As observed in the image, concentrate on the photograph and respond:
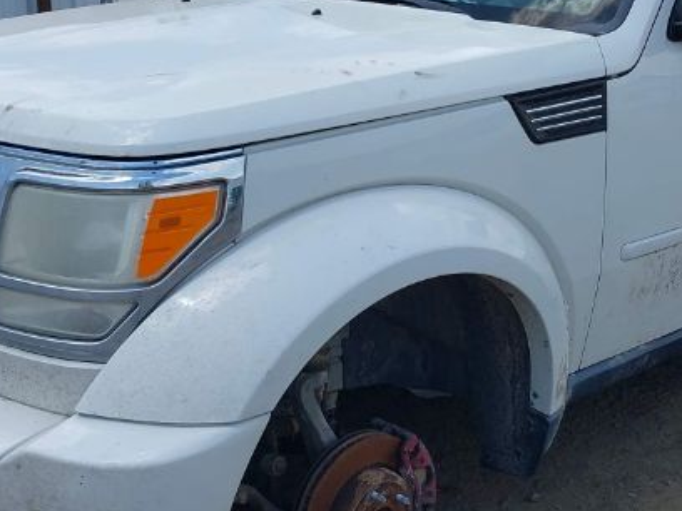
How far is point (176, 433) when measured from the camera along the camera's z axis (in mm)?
2292

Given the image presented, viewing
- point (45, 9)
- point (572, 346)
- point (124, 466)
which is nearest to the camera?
point (124, 466)

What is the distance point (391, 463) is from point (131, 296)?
0.89 m

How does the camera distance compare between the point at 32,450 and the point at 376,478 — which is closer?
the point at 32,450

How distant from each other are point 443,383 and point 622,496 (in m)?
0.73

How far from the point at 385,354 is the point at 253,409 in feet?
2.90

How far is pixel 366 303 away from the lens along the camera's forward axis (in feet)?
8.21

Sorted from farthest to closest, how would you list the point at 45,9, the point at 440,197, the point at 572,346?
the point at 45,9 > the point at 572,346 > the point at 440,197

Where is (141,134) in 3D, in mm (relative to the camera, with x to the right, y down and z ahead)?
(-376, -230, 2297)

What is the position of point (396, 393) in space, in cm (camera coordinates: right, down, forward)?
(19, 46, 405)

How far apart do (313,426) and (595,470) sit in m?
1.33

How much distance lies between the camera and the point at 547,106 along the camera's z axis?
2941 millimetres

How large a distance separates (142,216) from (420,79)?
0.74m

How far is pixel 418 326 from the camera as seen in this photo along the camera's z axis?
323cm

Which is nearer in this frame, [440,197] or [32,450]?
[32,450]

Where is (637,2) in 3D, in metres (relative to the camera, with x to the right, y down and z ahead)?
(0.81, -0.69, 3.22)

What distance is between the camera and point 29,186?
239 centimetres

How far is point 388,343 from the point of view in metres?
3.17

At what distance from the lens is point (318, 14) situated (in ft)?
11.1

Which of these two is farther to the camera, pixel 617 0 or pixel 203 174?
pixel 617 0

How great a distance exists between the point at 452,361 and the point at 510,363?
21 centimetres

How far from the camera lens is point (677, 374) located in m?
4.56

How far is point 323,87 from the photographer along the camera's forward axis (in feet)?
8.31
